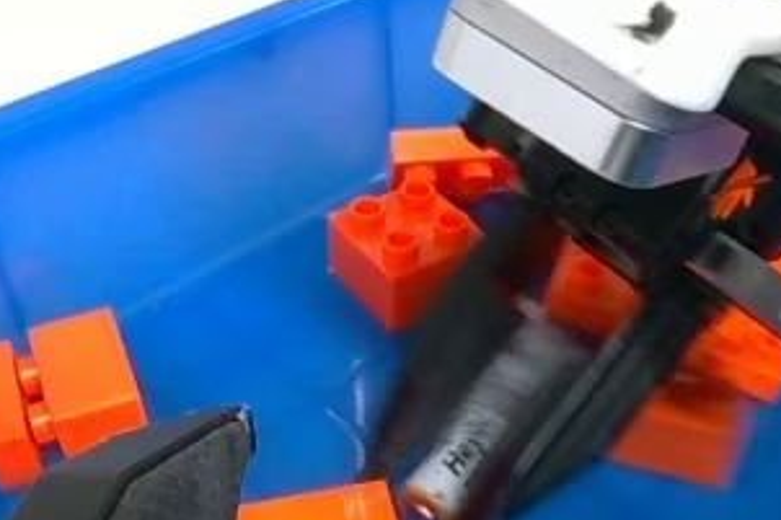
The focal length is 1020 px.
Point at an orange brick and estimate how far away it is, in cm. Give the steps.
Pixel: (396, 244)
Endpoints: (352, 289), (441, 199)
Size in pixels = √((441 - 352)² + (289 - 199)²) = 127 px
Real size ≈ 3.4 cm
Depth = focal length · real size / size in pixels = 1020 · 3.4 / 127 = 27.3 cm
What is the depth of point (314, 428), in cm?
23.7
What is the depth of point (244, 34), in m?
0.244
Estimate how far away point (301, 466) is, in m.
0.229
